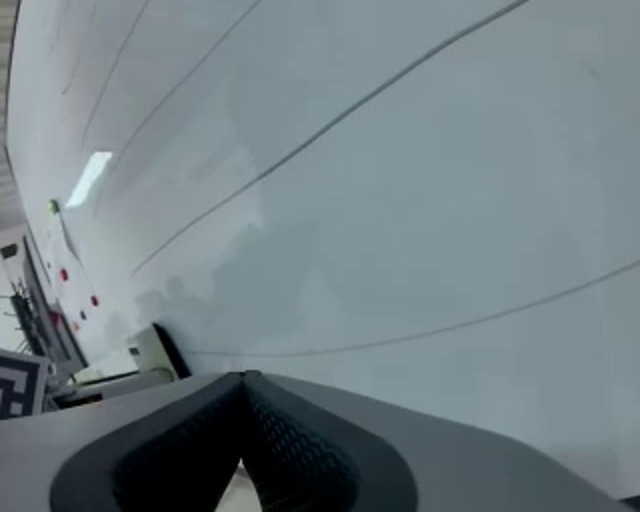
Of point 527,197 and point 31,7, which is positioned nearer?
point 527,197

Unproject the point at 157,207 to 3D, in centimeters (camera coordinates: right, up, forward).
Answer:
(-15.5, 4.5, 25.9)

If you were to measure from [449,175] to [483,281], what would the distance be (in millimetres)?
54

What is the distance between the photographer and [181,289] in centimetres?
28.2

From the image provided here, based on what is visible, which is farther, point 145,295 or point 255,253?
point 145,295

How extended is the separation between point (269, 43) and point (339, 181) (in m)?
0.09

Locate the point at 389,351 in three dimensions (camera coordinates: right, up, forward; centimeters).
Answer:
(4.3, -5.8, 18.8)

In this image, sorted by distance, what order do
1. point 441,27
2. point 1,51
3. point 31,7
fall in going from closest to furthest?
point 441,27
point 31,7
point 1,51

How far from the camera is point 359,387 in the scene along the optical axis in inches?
8.26

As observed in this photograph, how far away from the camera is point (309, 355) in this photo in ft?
0.73

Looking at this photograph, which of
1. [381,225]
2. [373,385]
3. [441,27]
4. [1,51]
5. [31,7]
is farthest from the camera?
[1,51]

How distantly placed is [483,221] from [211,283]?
21.0 cm

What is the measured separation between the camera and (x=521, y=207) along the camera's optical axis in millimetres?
128

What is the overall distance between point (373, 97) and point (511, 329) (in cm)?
13.4

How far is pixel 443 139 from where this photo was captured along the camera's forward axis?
13.3 cm

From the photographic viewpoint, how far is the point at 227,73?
0.17 metres

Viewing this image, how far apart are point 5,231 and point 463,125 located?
16.840 ft

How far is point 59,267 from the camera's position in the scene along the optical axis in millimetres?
553

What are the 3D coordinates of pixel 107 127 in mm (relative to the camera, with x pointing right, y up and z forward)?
(-234, 143, 262)

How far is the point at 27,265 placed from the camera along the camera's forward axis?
4.340 feet

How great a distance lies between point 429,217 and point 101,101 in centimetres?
35.1

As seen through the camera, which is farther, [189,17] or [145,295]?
[145,295]

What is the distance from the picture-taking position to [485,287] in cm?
14.8
